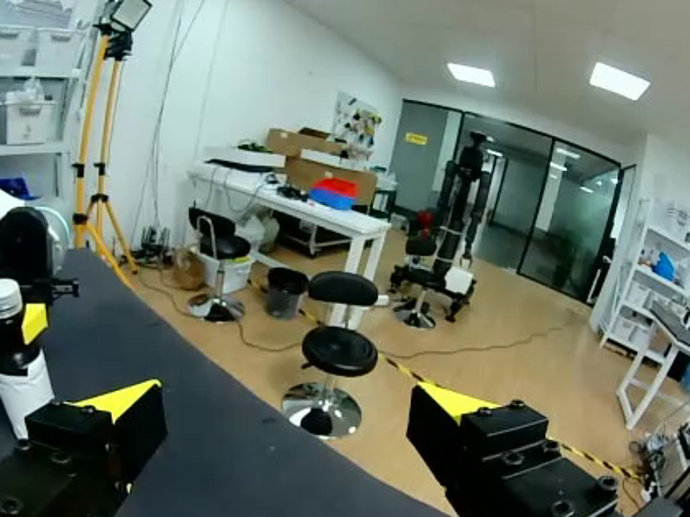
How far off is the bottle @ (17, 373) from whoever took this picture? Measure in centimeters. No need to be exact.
Its depth is about 19 cm.
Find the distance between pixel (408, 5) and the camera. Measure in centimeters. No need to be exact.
Looks like 232 cm.
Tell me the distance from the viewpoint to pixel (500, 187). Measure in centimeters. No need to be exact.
About 451 cm.
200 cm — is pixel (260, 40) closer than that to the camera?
no
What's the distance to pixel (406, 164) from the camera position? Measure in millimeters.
Around 5208 mm.
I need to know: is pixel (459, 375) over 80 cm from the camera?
yes
